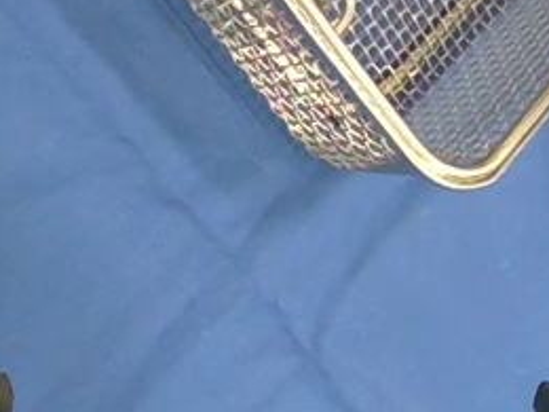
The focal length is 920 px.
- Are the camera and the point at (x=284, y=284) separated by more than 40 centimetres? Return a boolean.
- false
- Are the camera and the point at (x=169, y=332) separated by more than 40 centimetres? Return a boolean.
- false
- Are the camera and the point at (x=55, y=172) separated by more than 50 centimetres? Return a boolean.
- false
